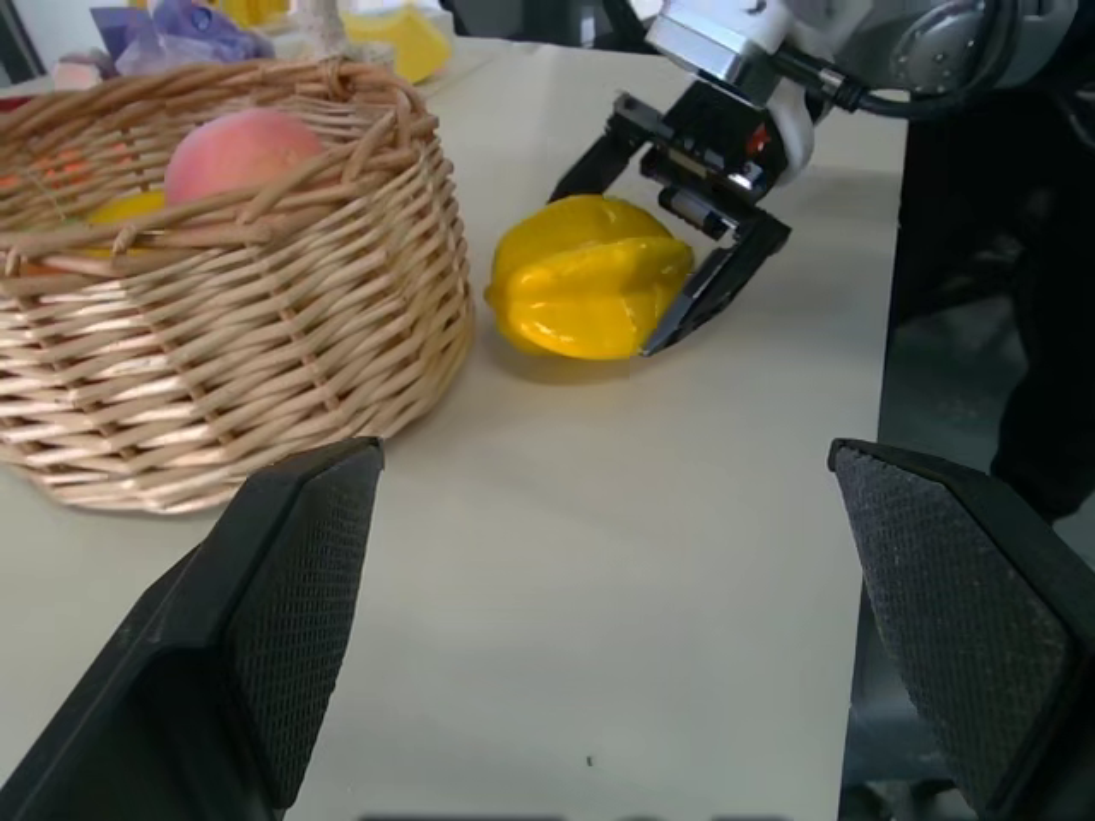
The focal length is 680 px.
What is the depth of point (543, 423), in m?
0.272
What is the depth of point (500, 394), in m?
0.285
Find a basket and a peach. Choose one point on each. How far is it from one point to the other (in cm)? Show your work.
Basket: pixel (192, 342), depth ≈ 19.9 cm
Peach: pixel (242, 149), depth ≈ 26.0 cm
Gap across the image ≈ 8.2 cm
Depth gap = 26.0 - 19.9 = 6.1 cm
Straight-line distance = √(gap across the image² + depth gap²) = √(8.2² + 6.1²) = 10.2 cm
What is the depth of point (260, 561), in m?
0.065
